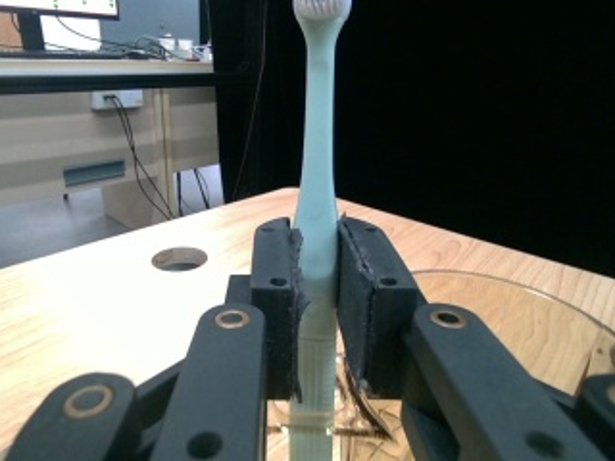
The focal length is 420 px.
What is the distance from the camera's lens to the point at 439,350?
0.217 ft

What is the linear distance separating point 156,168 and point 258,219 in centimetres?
116.6

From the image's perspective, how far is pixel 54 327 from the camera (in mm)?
265

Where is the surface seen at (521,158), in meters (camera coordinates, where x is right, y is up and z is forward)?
(0.457, 0.155, 0.934)

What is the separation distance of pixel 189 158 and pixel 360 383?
159.4cm

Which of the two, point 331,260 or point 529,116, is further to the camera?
point 529,116

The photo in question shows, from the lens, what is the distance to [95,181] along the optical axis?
4.398 ft

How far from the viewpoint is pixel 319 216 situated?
10.1 cm

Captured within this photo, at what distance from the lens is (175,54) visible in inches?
62.68

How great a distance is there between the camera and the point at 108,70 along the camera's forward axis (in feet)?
3.480

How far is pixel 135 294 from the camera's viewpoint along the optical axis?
0.308 m

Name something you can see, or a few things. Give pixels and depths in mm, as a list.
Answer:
- toothbrush (316, 173): 101 mm

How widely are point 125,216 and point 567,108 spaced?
1.594 metres

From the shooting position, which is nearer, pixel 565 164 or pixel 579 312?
pixel 579 312

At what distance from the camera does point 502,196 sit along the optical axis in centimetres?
97.6

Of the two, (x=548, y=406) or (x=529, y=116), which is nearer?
(x=548, y=406)

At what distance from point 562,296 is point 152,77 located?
1060mm

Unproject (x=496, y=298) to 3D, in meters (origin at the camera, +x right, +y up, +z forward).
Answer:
(0.066, -0.024, 0.152)
